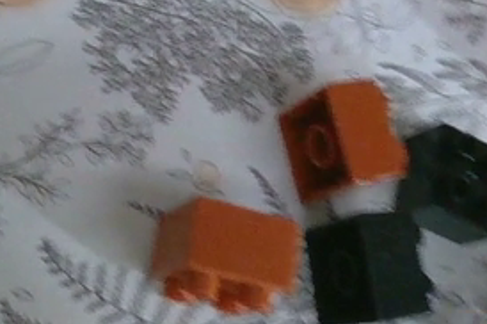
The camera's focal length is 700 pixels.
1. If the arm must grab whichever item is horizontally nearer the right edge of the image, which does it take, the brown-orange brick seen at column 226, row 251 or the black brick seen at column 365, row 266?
the black brick
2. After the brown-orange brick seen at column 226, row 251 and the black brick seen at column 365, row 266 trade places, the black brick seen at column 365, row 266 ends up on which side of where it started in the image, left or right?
left
